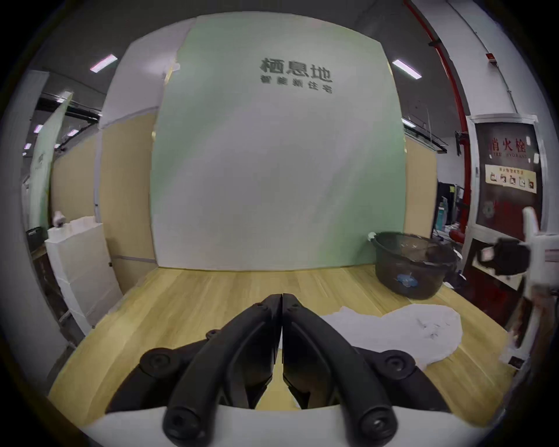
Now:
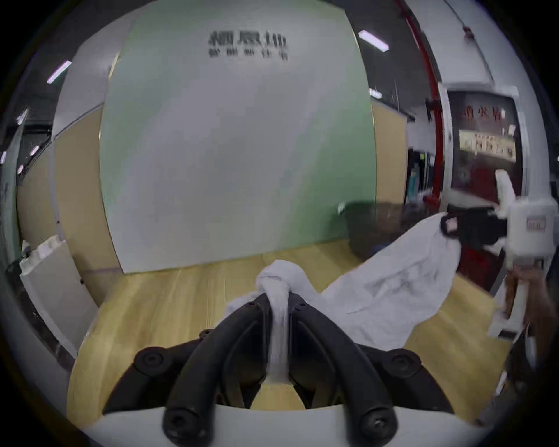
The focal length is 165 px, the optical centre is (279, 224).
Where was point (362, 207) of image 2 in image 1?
[390, 235]
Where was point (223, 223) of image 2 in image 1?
[262, 237]
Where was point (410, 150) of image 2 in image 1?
[440, 183]
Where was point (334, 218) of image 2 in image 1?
[364, 244]
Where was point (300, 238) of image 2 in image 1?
[330, 259]
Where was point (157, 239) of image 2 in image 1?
[197, 242]
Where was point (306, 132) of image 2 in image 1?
[345, 162]
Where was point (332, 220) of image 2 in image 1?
[362, 246]
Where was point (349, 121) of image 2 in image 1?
[384, 153]
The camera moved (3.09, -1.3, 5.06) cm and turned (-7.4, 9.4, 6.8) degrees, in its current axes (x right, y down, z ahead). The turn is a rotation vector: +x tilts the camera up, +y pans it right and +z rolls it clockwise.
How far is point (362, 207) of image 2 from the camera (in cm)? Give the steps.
In image 1: (390, 235)
Lens distortion: too large to triangulate
Estimated depth ~ 65.5 cm
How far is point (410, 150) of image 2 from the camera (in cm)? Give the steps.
In image 1: (440, 183)
Lens distortion: too large to triangulate
Estimated depth ~ 99.3 cm
